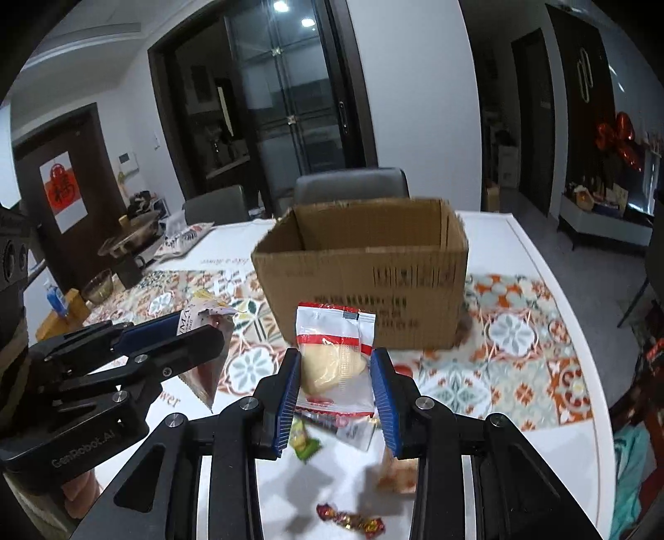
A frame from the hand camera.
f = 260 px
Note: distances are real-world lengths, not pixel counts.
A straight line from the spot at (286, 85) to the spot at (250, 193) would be 1.520 m long.
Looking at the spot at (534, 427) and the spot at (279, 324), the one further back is the spot at (279, 324).
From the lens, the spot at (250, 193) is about 2.562 m away.
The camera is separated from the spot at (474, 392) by 0.250 m.
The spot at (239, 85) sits 1.222 m from the camera.
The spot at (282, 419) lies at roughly 0.075 m from the camera.
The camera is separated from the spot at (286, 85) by 1.198 m.
